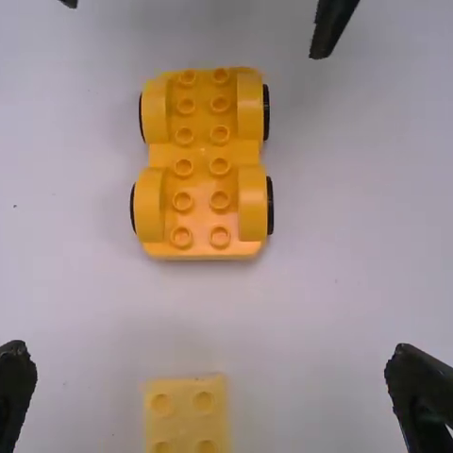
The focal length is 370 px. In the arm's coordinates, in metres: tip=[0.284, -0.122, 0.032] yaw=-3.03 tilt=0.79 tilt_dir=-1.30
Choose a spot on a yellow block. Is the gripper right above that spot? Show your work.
Yellow block: pixel (185, 410)
Going straight down, the gripper lands at: (235, 359)
Gap right in the picture ≈ -0.017 m
Gap up in the picture ≈ -0.017 m
Picture right, in the arm's axes = (cos(yaw), sin(yaw)) = (cos(-3.03), sin(-3.03)) = (-0.994, -0.111)
Picture up, in the arm's axes = (-sin(yaw), cos(yaw)) = (0.111, -0.994)
Move = gap right × picture right + gap up × picture up = -0.017 × (-0.994, -0.111) + (-0.017) × (0.111, -0.994) = (0.015, 0.019) m
New position = tip + move = (0.284, -0.122) + (0.015, 0.019) = (0.299, -0.103) m
Length of the move = √(0.015² + 0.019²) = 0.024 m
Lined up (within 0.02 m)? 0.024 ≥ 0.02, so no
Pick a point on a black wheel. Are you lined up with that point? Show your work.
Black wheel: pixel (269, 181)
Going straight down, the gripper lands at: (235, 359)
Gap right in the picture ≈ 0.019 m
Gap up in the picture ≈ 0.073 m
Picture right, in the arm's axes = (cos(yaw), sin(yaw)) = (cos(-3.03), sin(-3.03)) = (-0.994, -0.111)
Picture up, in the arm's axes = (-sin(yaw), cos(yaw)) = (0.111, -0.994)
Move = gap right × picture right + gap up × picture up = 0.019 × (-0.994, -0.111) + 0.073 × (0.111, -0.994) = (-0.011, -0.075) m
New position = tip + move = (0.284, -0.122) + (-0.011, -0.075) = (0.273, -0.197) m
Length of the move = √((-0.011)² + (-0.075)²) = 0.076 m
Lined up (within 0.02 m)? 0.076 ≥ 0.02, so no
